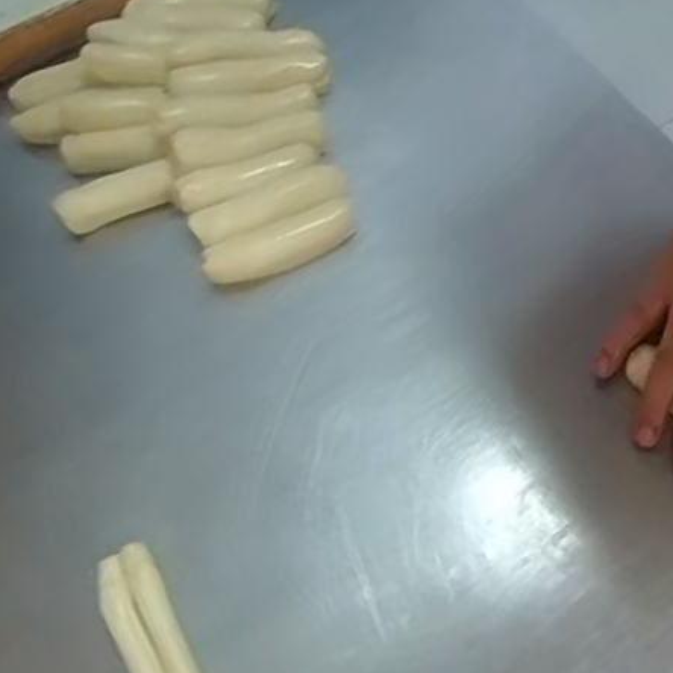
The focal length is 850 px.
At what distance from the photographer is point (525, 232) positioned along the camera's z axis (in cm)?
56.4

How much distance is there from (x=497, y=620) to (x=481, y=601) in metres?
0.014

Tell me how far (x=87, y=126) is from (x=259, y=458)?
274 mm

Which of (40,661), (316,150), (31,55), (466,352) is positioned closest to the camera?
(40,661)

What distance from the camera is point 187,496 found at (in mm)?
520

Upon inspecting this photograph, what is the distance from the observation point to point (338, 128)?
0.620 m

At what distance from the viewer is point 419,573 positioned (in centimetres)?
49.3

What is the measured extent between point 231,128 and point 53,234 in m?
0.145

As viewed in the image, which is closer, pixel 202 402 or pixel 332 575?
pixel 332 575

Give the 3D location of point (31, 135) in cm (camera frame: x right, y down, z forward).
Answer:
(-22.1, -14.7, 63.3)

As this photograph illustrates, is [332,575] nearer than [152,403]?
Yes

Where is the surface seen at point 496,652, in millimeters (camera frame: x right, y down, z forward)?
(87, 170, 469)

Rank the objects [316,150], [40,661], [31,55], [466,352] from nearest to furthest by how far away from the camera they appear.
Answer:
1. [40,661]
2. [466,352]
3. [316,150]
4. [31,55]

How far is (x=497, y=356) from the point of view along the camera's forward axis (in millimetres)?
531

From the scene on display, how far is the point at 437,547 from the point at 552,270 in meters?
0.190

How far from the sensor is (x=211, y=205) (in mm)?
573

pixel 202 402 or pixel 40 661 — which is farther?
pixel 202 402

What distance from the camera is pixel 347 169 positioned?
59.4 centimetres

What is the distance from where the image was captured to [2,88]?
2.173 feet

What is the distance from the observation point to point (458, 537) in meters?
0.498

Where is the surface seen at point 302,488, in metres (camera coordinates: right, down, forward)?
(-0.019, 0.090, 0.519)

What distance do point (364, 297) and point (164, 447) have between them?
0.155 meters

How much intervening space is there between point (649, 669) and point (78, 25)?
587mm
